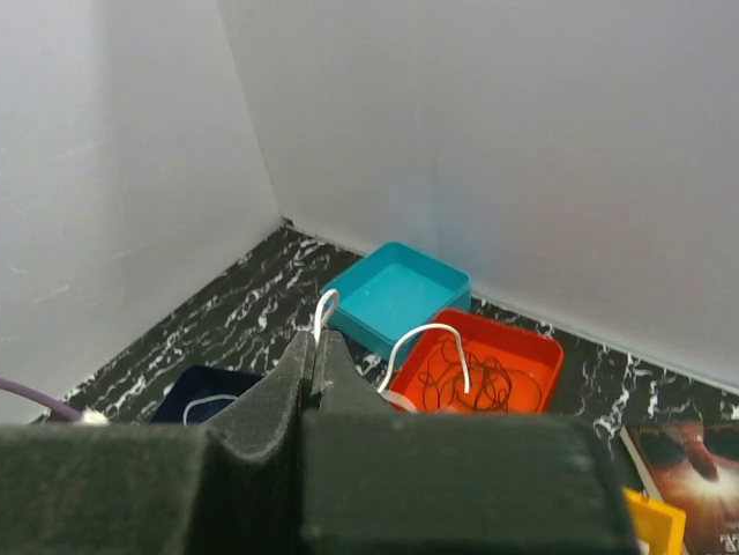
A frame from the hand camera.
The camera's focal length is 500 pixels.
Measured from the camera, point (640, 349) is 73 cm away.
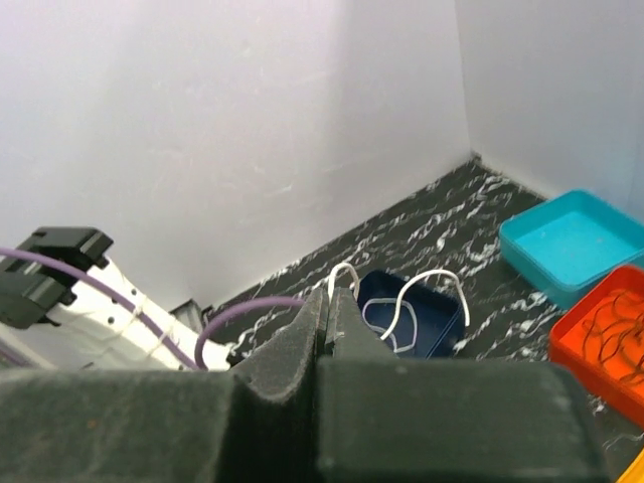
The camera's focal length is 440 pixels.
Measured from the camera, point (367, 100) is 87 cm away.
